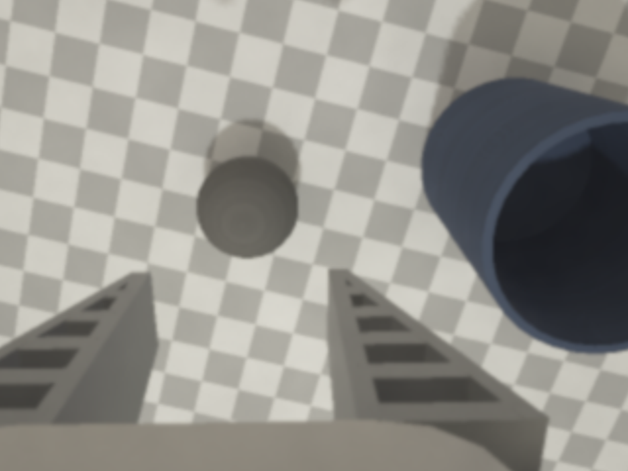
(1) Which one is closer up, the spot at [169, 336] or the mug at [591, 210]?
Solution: Should be the mug at [591, 210].
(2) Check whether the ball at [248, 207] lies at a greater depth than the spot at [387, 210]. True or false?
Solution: False.
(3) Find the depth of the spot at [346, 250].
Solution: 11 inches.
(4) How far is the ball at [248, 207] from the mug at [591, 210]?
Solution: ~6 inches
